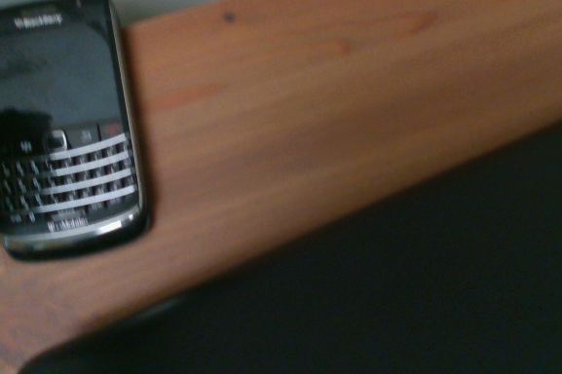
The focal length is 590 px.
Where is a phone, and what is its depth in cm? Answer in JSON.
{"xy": [72, 181], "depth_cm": 23.3}
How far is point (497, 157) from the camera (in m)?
0.246
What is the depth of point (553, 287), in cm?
23.2
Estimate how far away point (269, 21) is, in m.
0.261
